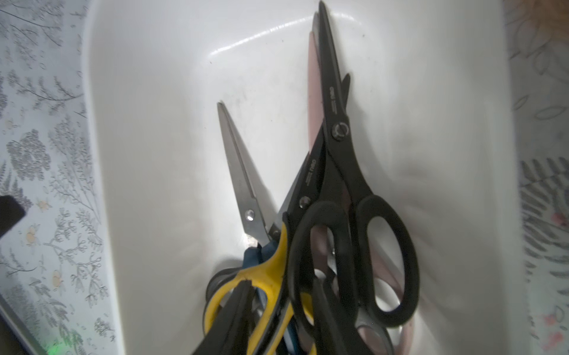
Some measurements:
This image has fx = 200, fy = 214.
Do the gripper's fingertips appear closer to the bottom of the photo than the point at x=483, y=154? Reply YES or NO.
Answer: YES
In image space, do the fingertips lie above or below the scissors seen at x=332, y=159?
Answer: below
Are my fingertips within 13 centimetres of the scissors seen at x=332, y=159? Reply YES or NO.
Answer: YES
